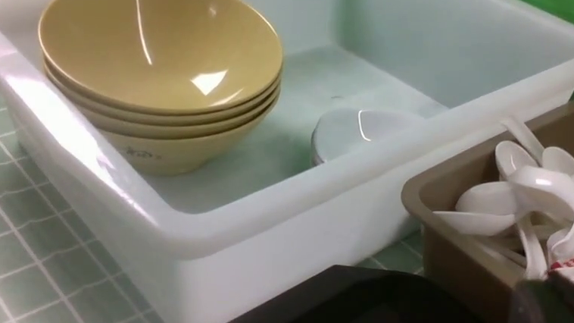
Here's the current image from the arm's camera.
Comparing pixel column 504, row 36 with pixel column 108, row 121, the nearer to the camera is pixel column 108, row 121.
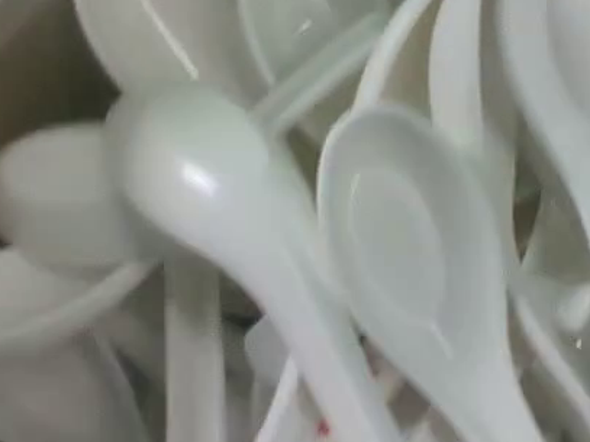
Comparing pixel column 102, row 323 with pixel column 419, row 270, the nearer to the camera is pixel column 419, row 270.
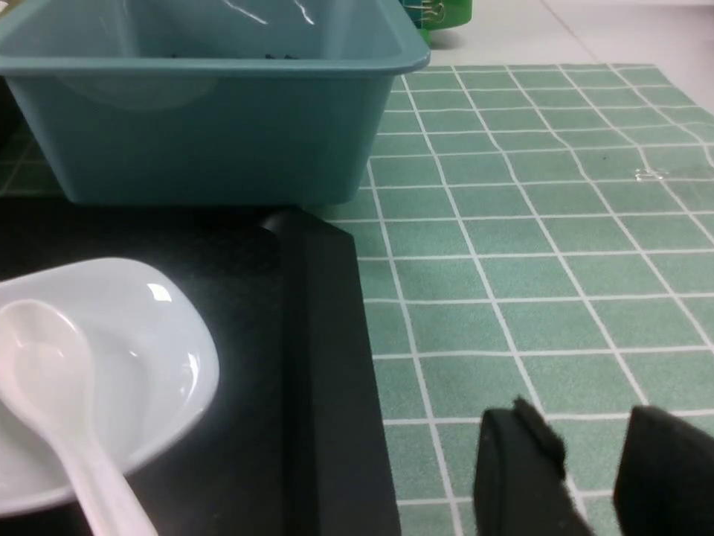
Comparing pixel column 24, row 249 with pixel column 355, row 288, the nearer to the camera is pixel column 355, row 288.
